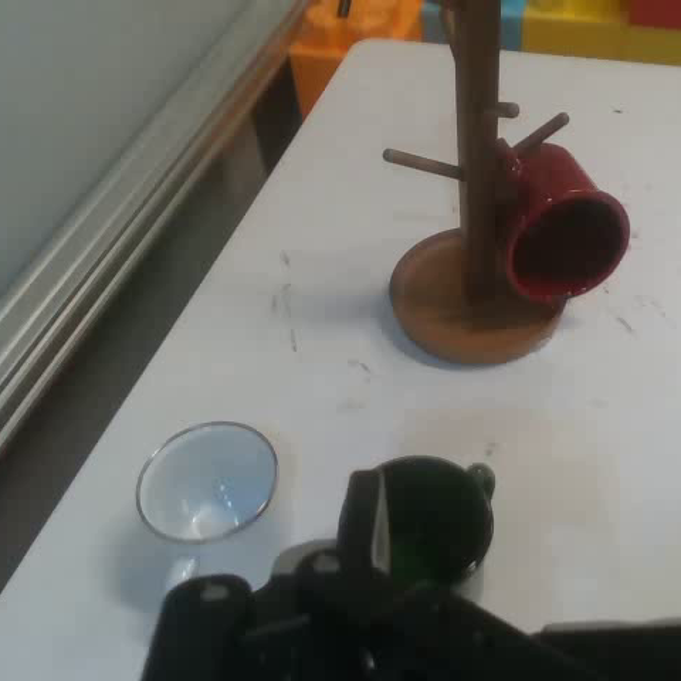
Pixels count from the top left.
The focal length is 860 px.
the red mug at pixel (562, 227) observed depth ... 71 cm.
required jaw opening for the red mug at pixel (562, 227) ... 10 cm.
